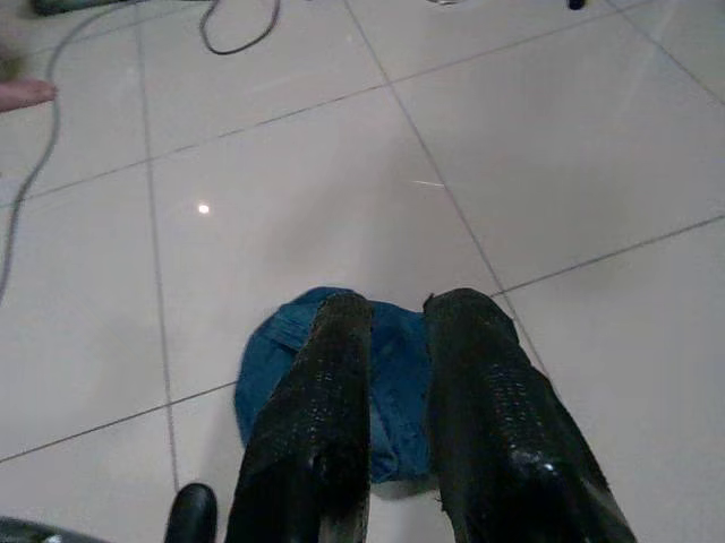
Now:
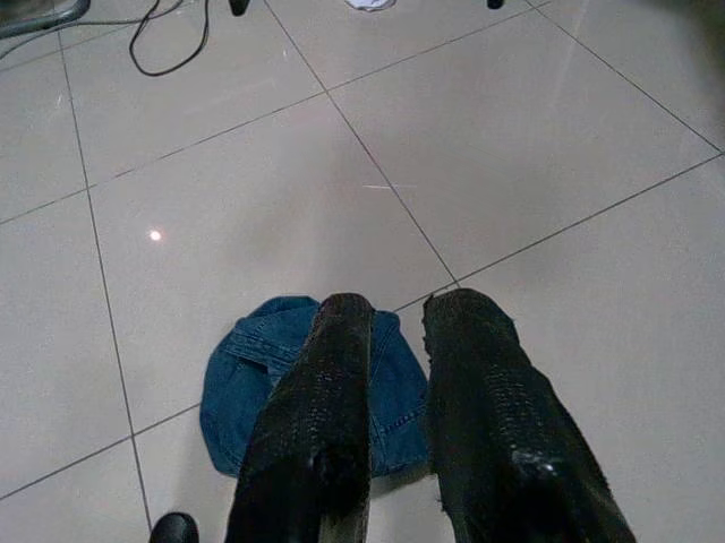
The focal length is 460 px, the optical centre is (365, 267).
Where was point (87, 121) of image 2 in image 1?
[155, 94]
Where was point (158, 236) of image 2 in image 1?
[209, 213]
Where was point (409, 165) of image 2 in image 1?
[467, 166]
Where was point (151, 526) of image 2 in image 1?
[177, 492]
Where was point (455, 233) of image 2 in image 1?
[508, 241]
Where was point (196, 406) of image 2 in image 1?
[232, 384]
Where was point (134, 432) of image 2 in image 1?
[171, 401]
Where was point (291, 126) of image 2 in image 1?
[351, 115]
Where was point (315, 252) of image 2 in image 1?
[362, 246]
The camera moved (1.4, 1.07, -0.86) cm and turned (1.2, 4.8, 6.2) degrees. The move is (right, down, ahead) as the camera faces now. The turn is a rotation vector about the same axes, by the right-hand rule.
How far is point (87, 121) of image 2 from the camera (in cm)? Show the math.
Same point in image 1: (155, 94)
Lens distortion: small
With the camera's turn undone = (155, 94) rotated by (-1.2, -4.8, -6.2) degrees = (90, 124)
Shift in x = 90 − 87 = 3 px, too small to triangulate
Estimated depth ≈ 112.6 cm
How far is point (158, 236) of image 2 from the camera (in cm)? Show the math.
Same point in image 1: (209, 213)
Lens distortion: small
With the camera's turn undone = (209, 213) rotated by (-1.2, -4.8, -6.2) degrees = (160, 241)
Shift in y = 241 − 236 = 5 px, too small to triangulate
Estimated depth ≈ 93.4 cm
